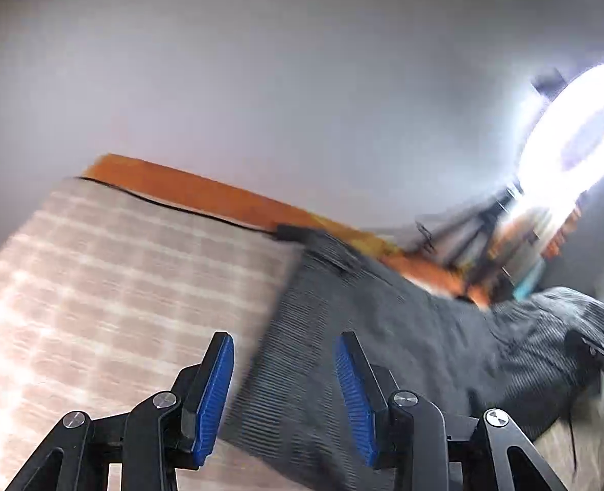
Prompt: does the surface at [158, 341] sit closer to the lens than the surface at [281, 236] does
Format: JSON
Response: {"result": true}

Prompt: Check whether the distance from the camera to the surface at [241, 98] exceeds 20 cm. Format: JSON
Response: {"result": true}

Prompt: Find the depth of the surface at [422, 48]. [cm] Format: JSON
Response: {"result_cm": 29.7}

